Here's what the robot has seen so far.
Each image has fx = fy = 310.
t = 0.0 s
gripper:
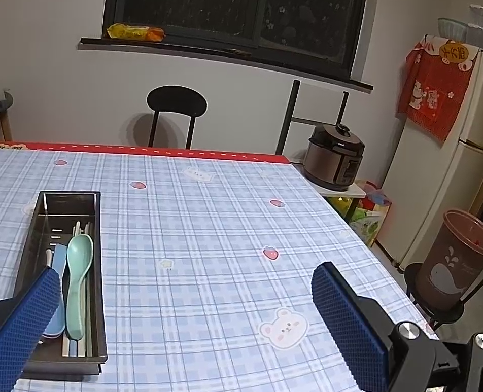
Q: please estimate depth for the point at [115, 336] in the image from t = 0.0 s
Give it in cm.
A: roughly 28.8 centimetres
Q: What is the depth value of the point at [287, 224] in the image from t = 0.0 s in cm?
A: roughly 55.8 centimetres
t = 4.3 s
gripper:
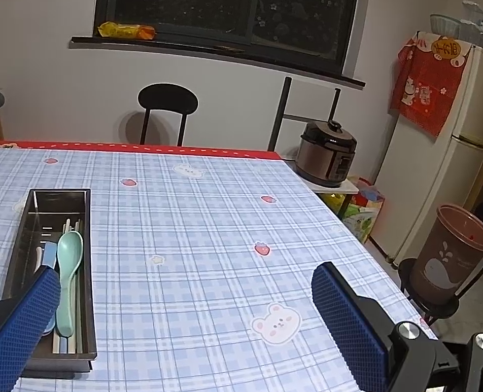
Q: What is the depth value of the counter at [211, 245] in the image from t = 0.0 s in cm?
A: roughly 46.4 centimetres
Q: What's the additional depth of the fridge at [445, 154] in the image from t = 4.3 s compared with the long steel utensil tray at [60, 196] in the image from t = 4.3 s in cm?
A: roughly 101.4 centimetres
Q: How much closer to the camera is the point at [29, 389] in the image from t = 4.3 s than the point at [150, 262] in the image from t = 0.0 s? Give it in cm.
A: 20.5 centimetres
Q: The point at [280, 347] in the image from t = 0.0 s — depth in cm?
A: roughly 33.0 centimetres
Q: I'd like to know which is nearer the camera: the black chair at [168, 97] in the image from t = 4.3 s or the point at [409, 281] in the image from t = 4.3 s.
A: the point at [409, 281] in the image from t = 4.3 s
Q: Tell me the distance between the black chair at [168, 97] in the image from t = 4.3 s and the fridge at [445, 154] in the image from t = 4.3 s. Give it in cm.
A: roughly 144.5 centimetres
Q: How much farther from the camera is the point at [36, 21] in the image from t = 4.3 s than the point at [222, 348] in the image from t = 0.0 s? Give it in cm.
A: 64.6 centimetres
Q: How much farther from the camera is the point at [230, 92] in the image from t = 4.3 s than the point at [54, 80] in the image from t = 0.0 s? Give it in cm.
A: 33.8 centimetres
